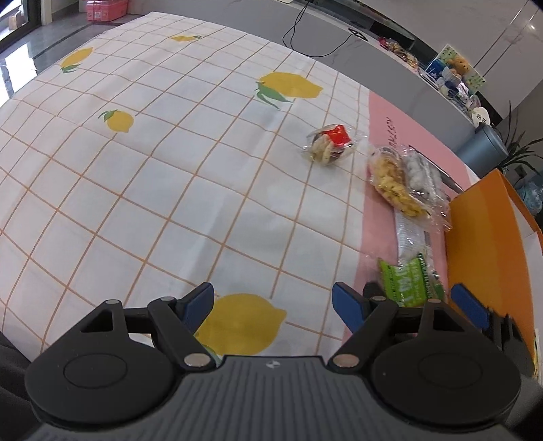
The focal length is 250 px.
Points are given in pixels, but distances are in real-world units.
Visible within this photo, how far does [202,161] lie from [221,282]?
11.2cm

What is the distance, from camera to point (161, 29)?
0.320m

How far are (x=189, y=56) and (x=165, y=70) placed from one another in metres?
0.054

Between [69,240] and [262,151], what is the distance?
0.654 ft

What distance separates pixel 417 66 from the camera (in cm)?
112.1

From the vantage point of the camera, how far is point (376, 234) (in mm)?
251

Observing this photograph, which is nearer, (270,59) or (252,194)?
(252,194)

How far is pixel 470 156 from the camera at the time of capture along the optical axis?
1.146 meters

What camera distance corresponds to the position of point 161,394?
4.3 centimetres

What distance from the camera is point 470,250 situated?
239 mm

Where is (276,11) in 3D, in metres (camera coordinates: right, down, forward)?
(0.025, -1.158, 0.980)

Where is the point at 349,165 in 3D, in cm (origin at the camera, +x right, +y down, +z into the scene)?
(9.3, -7.5, 28.6)

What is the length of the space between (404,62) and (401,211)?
1.392 m

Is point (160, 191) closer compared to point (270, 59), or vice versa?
point (160, 191)

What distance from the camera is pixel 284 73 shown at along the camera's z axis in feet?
1.119

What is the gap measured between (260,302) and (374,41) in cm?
158.5

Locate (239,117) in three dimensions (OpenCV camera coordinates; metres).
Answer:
(-0.036, -0.124, 0.263)

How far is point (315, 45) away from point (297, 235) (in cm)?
136.4

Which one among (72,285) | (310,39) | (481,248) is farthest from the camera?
(310,39)

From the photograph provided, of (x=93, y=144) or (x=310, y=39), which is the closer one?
(x=93, y=144)

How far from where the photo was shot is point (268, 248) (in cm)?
20.5

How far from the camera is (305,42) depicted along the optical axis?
1.111 meters

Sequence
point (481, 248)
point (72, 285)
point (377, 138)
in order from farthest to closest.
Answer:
point (377, 138)
point (481, 248)
point (72, 285)
